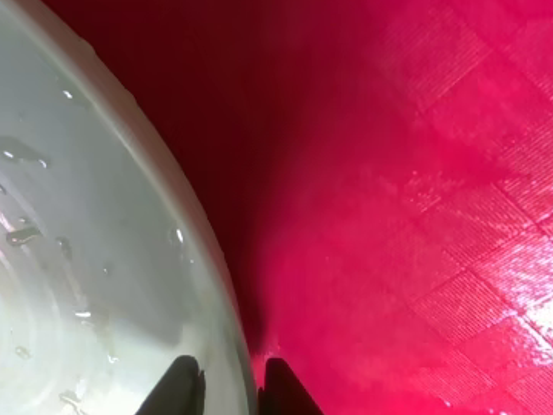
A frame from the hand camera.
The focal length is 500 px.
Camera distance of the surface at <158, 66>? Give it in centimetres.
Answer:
around 7.8 centimetres
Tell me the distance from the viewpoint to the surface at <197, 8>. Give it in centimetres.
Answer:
around 7.3 centimetres
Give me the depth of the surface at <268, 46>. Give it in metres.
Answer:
around 0.074 metres
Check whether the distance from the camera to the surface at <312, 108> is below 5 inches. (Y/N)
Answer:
Y
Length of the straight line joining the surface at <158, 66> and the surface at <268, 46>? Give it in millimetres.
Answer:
around 18 millimetres
